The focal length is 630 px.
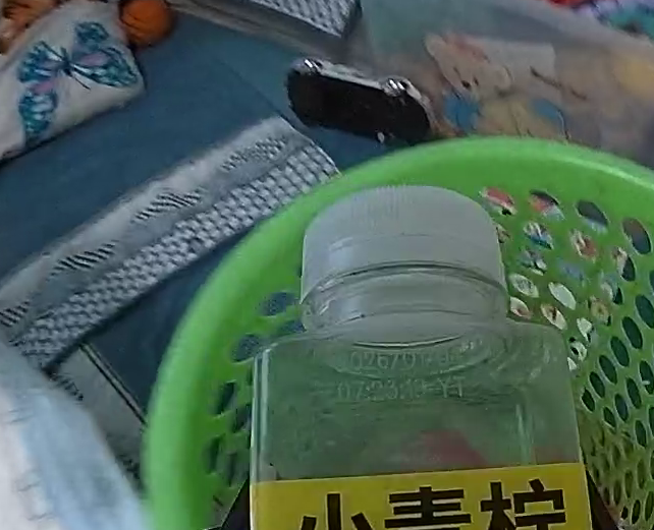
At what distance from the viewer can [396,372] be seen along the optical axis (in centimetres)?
9.5

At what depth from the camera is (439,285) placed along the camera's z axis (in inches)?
4.05

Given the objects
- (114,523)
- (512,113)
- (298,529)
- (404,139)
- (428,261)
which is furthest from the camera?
(404,139)

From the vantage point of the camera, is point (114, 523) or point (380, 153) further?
point (380, 153)

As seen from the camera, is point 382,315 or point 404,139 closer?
point 382,315

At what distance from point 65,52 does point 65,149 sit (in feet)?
0.522

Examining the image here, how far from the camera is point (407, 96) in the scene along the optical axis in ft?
2.231

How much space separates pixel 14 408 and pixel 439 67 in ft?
1.796

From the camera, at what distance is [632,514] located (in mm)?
341

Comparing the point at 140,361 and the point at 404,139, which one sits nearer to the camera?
the point at 140,361

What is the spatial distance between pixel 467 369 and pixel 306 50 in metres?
0.839

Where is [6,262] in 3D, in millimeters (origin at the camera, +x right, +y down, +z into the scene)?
(-414, -11, 733)

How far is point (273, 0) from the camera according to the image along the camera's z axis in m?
0.831

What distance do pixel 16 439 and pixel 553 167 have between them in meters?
0.258

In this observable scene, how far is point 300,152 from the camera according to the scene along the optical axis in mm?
745

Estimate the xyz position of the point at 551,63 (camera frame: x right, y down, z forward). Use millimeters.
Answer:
(199, -189, 527)

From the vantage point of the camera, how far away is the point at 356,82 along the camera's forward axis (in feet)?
2.304

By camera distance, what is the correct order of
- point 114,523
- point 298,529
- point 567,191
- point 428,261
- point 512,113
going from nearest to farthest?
1. point 298,529
2. point 428,261
3. point 114,523
4. point 567,191
5. point 512,113

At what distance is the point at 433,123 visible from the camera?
694 mm

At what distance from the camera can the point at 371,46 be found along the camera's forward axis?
28.12 inches

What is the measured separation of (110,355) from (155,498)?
45.9 centimetres

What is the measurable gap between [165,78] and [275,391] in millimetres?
919

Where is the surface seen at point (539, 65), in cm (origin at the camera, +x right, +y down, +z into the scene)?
(19.2, -19.0, 54.1)
